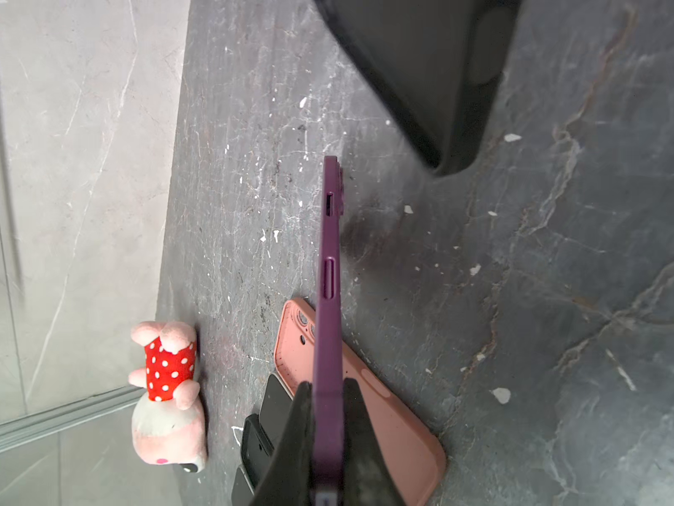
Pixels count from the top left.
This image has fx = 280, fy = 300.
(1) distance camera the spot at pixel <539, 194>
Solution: 12.4 cm
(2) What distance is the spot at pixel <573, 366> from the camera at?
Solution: 12.1 cm
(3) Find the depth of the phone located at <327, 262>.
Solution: 11.9 cm
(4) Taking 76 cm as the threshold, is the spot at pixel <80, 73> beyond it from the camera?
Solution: no
